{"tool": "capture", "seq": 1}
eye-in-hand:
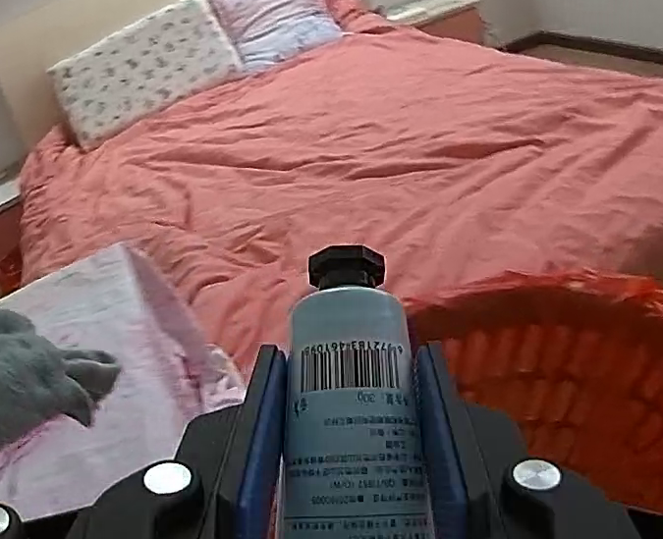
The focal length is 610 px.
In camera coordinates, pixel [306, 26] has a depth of 219.6 cm.
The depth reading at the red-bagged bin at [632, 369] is 34.5 cm.
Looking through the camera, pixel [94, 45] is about 200.3 cm away.
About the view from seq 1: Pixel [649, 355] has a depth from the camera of 32.8 cm.
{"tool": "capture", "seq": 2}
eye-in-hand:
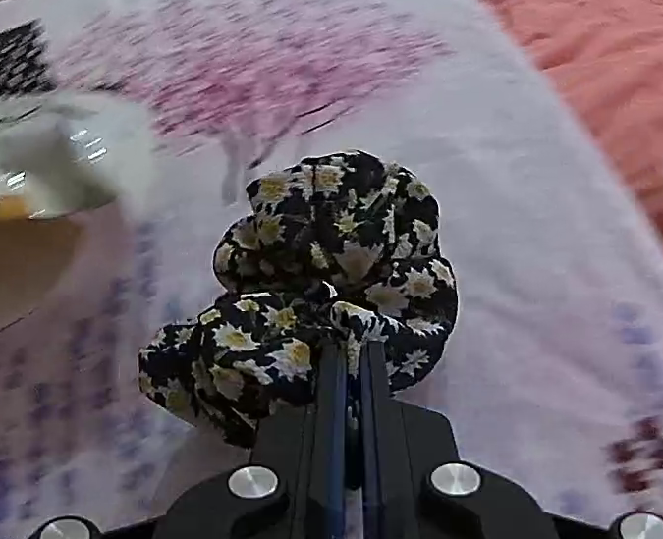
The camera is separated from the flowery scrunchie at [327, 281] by 14.7 cm.
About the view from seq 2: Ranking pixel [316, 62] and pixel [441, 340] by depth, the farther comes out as pixel [316, 62].
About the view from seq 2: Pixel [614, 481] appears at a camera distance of 13.6 cm.
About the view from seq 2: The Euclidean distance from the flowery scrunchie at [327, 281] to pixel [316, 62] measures 16.8 cm.
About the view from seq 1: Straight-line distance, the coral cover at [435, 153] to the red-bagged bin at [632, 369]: 87.2 cm.
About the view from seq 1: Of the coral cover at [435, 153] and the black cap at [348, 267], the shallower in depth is the black cap.
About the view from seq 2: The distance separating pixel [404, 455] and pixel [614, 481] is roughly 8.1 cm.
